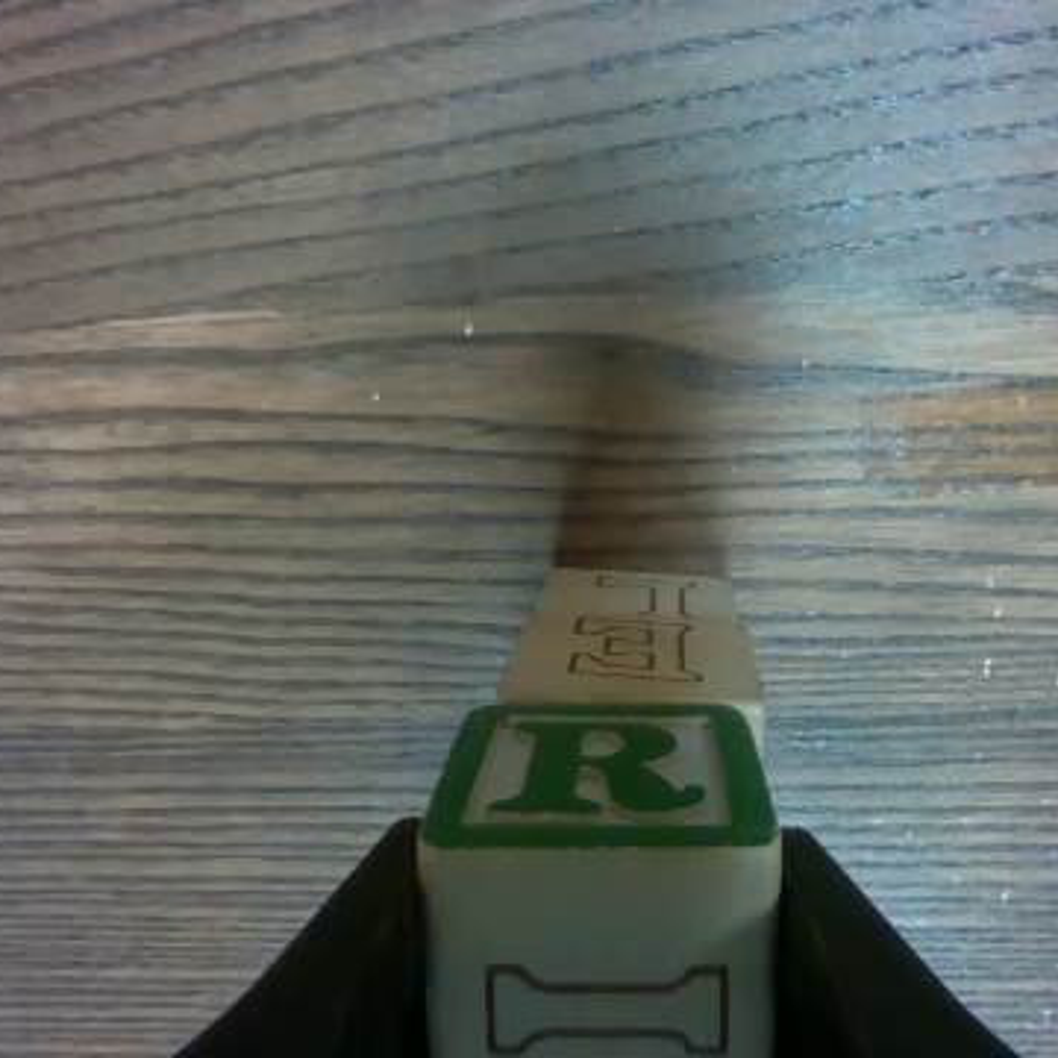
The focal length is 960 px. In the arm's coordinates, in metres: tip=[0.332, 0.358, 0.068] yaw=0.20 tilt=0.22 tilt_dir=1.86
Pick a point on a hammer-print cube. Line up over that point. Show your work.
Hammer-print cube: at (601, 839)
Going straight down, the gripper lands at: (627, 875)
Error right in the image ≈ -0.002 m
Error up in the image ≈ 0.012 m
Image right, in the arm's axes = (cos(yaw), sin(yaw)) = (cos(0.20), sin(0.20)) = (0.980, 0.199)
Image up, in the arm's axes = (-sin(yaw), cos(yaw)) = (-0.199, 0.980)
Move = error right × image right + error up × image up = -0.002 × (0.980, 0.199) + 0.012 × (-0.199, 0.980) = (-0.004, 0.011) m
Target = tip + move = (0.332, 0.358) + (-0.004, 0.011) = (0.328, 0.369) m
Length of the move = √((-0.004)² + 0.011²) = 0.012 m
Already lined up (within 0.02 m)? 0.012 < 0.02, so yes
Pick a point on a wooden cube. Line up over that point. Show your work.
Wooden cube: at (633, 636)
Going straight down, the gripper lands at: (627, 875)
Error right in the image ≈ 0.000 m
Error up in the image ≈ 0.013 m
Image right, in the arm's axes = (cos(yaw), sin(yaw)) = (cos(0.20), sin(0.20)) = (0.980, 0.199)
Image up, in the arm's axes = (-sin(yaw), cos(yaw)) = (-0.199, 0.980)
Move = error right × image right + error up × image up = 0.000 × (0.980, 0.199) + 0.013 × (-0.199, 0.980) = (-0.003, 0.013) m
Target = tip + move = (0.332, 0.358) + (-0.003, 0.013) = (0.329, 0.371) m
Length of the move = √((-0.003)² + 0.013²) = 0.013 m
Already lined up (within 0.02 m)? 0.013 < 0.02, so yes
